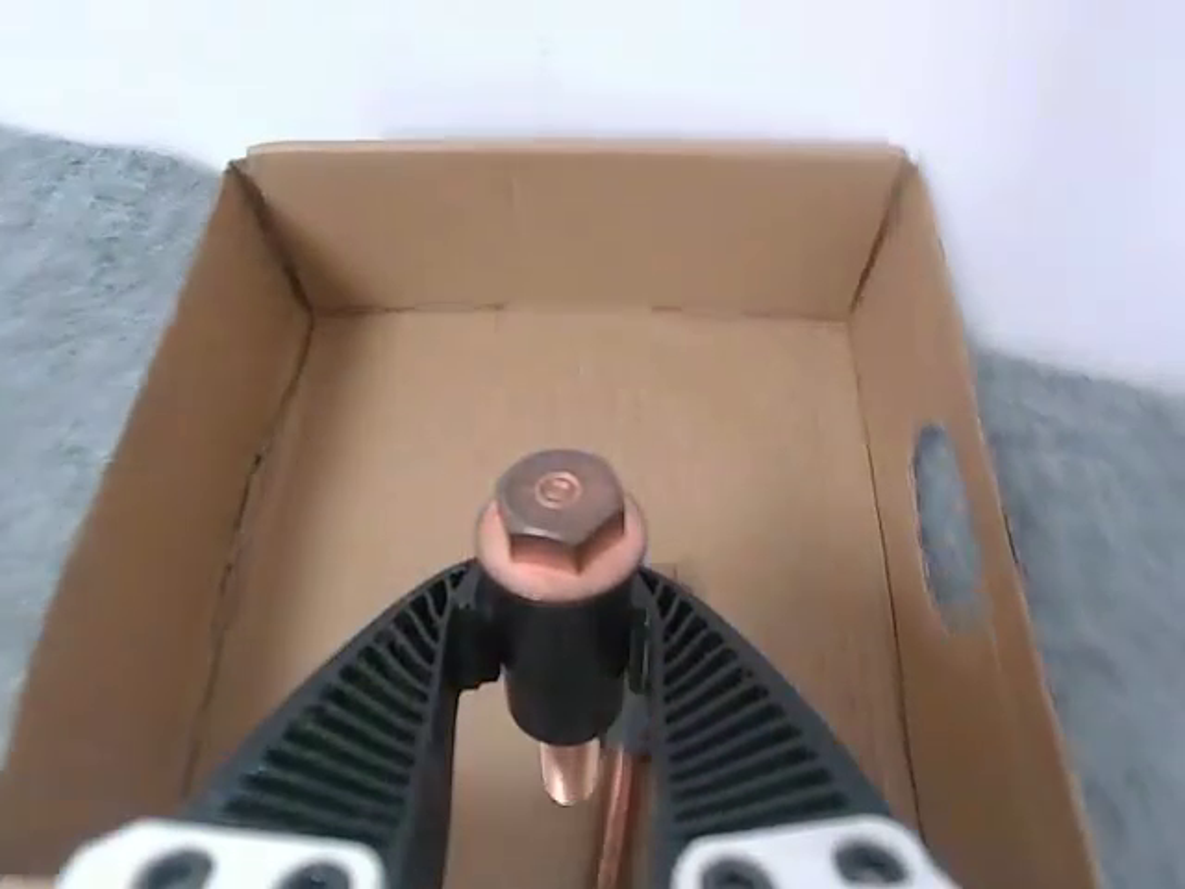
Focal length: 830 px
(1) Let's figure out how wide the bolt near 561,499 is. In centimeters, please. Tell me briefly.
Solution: Maybe 1.7 centimetres.
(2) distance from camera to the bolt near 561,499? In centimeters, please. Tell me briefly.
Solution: Somewhere near 11.1 centimetres.
